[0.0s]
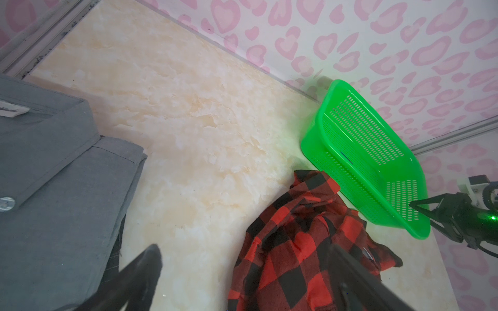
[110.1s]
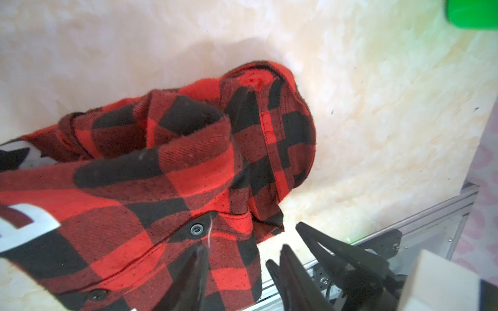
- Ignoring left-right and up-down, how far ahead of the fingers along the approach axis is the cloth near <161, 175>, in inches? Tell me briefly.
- Approx. 0.5 inches.
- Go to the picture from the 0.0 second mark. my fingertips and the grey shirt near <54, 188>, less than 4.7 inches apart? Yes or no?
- No
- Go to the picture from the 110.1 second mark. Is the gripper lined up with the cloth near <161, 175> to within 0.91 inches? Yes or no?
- No
